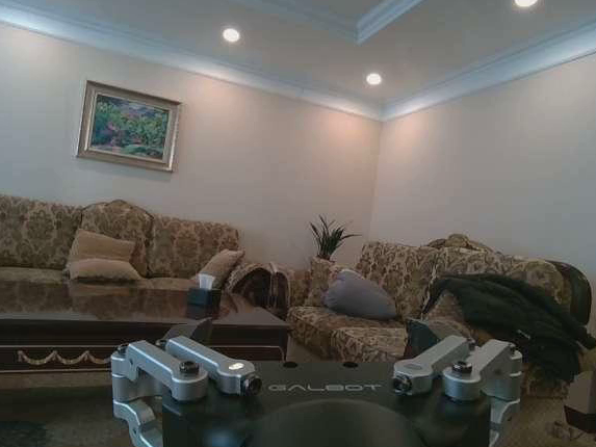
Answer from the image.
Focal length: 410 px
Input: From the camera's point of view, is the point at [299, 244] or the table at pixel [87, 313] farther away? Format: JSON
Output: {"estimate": "point at [299, 244]"}
